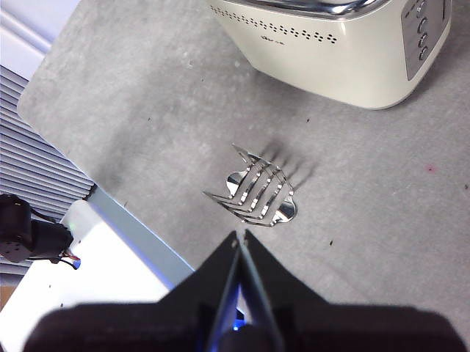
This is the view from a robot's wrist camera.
Prompt: Would you need to slide right to line up with the button at (421, 28)?
[A] Yes [B] No
Response: [A]

Prompt: Gripper needs to face the toaster. What's the shift across and up/down?
[A] 0.106 m to the left, then 0.066 m down [B] 0.106 m to the right, then 0.066 m up [C] 0.106 m to the left, then 0.066 m up [D] 0.106 m to the right, then 0.066 m down
Response: [B]

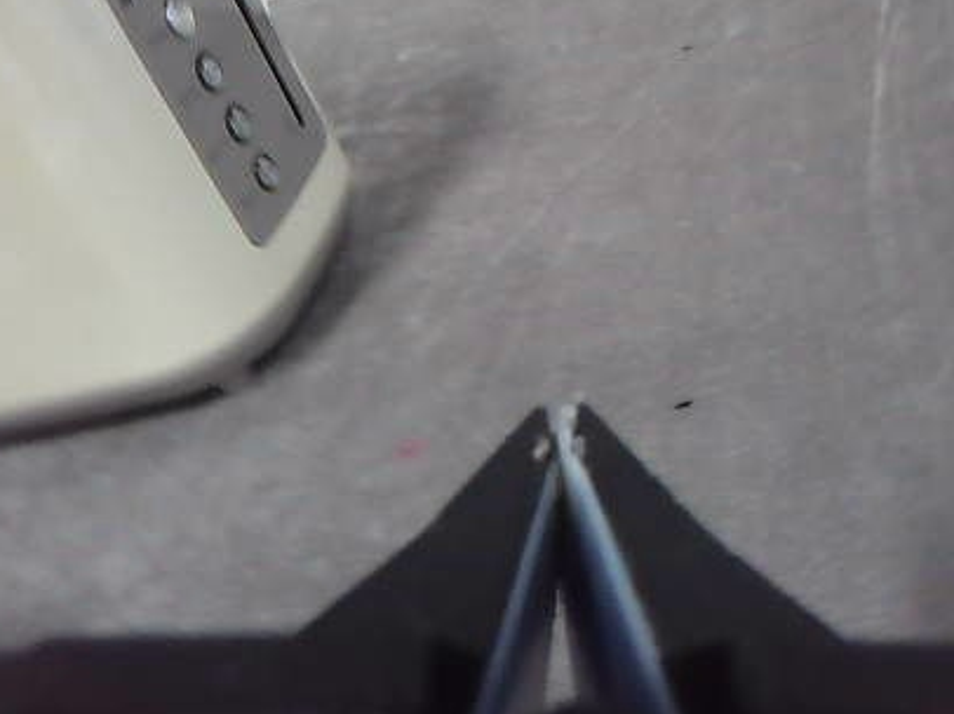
Prompt: Would you need to slide right to line up with the button at (264, 167)?
[A] Yes [B] No
Response: [B]

